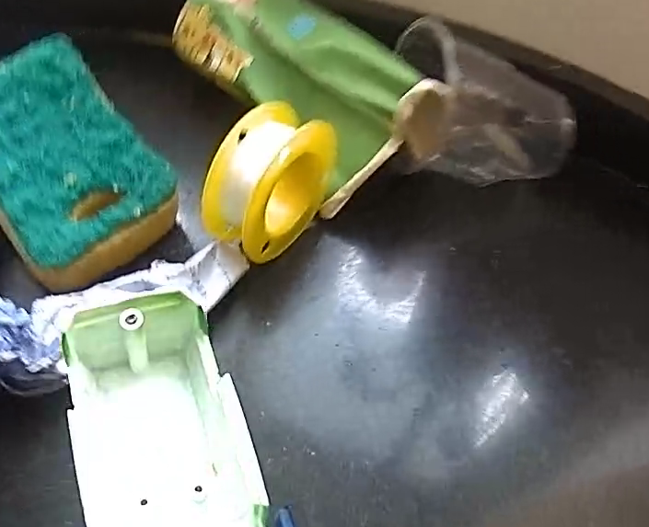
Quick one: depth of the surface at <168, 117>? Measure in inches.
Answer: Approximately 10.6 in.
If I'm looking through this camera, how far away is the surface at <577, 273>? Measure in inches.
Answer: Maybe 9.1 in.
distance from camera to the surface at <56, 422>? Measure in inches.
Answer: 6.8 in from the camera.
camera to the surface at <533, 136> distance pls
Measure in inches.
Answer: Roughly 9.3 in.
